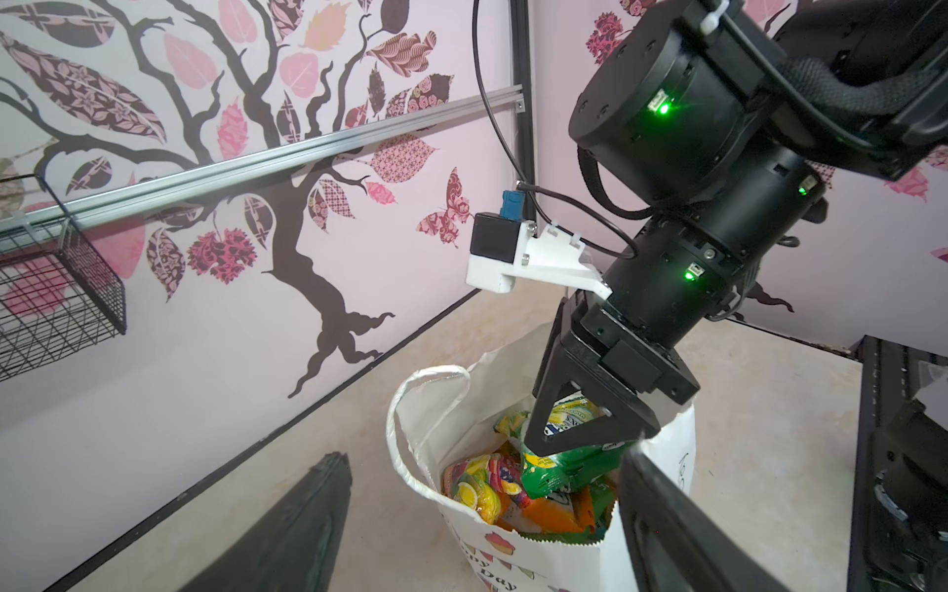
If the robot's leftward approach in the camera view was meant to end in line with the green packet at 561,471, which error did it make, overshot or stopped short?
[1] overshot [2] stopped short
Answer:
[1]
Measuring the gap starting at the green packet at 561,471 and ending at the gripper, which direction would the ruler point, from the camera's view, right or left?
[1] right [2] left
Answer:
[2]
